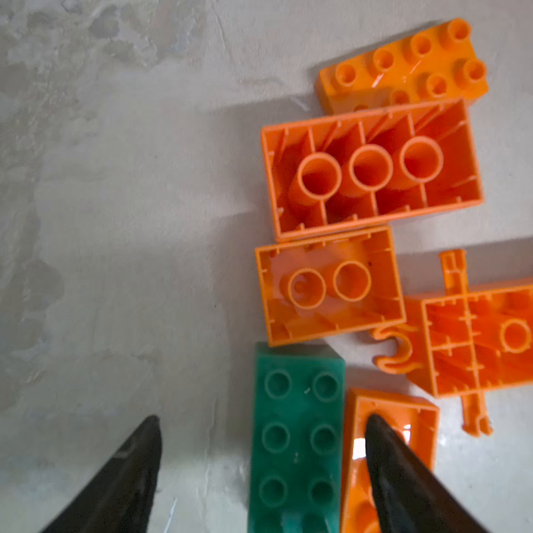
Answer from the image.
Input: If this photo were printed as a transparency, would the orange neighbour appear on the right or left when viewed face-down?
Output: left
Input: For the orange neighbour to have a smaller x coordinate than the small orange brick @ (x=330, y=285), which way must the x-axis increase across the image: right or left?
Output: left
Input: Sweeping your gaze down the frame from its upper edge, which would you notice first, the orange neighbour or the small orange brick @ (x=330, y=285)?
Output: the small orange brick
